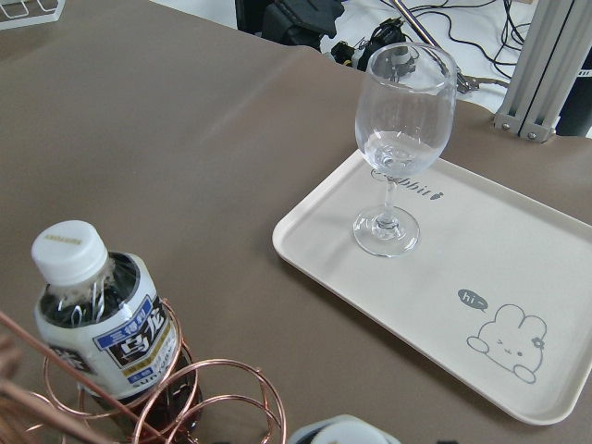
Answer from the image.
As for point [237, 385] and point [446, 194], the farther away is point [446, 194].
Of point [140, 314] and point [223, 369], the camera is farther from point [223, 369].
From the viewpoint of this photo, point [519, 424] is 0.33 metres away.
Seen from the camera, of point [114, 108] and point [170, 401] the further one is point [114, 108].
The distance from point [170, 401] to point [114, 108] is 0.49 metres.
The real-world distance between point [237, 385] and point [446, 194] is approximately 0.30 metres.
